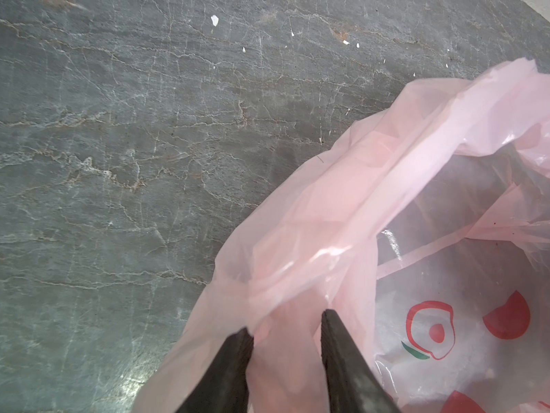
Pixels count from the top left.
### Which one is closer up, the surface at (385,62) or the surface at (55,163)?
the surface at (55,163)

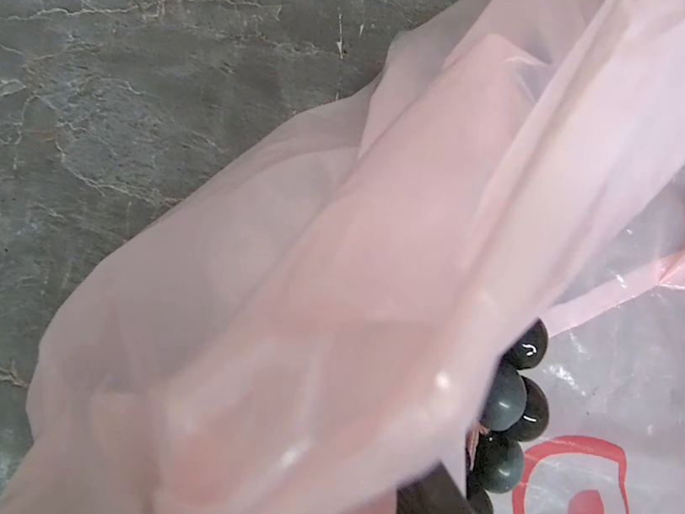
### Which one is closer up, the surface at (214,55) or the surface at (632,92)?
the surface at (632,92)

